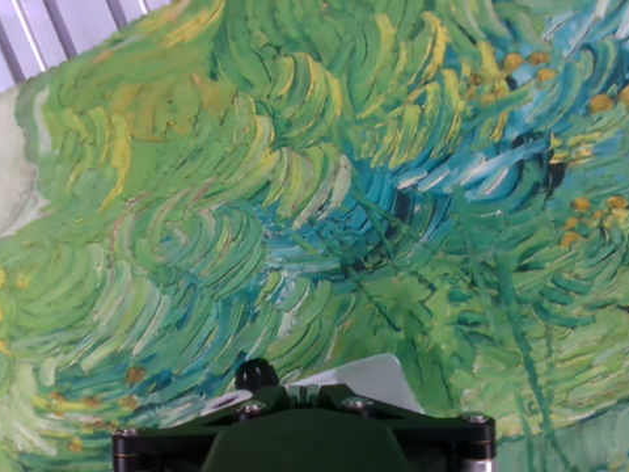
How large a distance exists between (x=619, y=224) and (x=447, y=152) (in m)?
0.122

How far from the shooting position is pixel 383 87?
390 mm

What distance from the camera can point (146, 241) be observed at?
1.300 feet

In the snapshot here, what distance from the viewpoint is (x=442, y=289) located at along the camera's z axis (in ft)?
1.306

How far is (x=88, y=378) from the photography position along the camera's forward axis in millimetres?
398

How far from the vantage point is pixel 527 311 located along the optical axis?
399 millimetres

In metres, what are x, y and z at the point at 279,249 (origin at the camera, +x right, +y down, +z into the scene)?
(-0.023, 0.009, 0.397)

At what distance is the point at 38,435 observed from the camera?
39.7 centimetres

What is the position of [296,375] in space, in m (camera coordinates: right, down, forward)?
(-0.012, 0.096, 0.405)

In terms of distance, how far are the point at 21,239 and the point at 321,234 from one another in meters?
0.200

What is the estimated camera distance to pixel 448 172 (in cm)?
39.4

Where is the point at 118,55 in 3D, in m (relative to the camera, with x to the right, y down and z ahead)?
(-0.128, -0.118, 0.389)

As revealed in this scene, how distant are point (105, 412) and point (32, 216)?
0.459ft

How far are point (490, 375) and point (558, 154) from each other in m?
0.154

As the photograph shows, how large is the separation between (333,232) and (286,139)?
6.9cm

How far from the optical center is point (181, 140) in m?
0.393

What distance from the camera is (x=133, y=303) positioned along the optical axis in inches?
15.66

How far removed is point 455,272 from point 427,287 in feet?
0.069
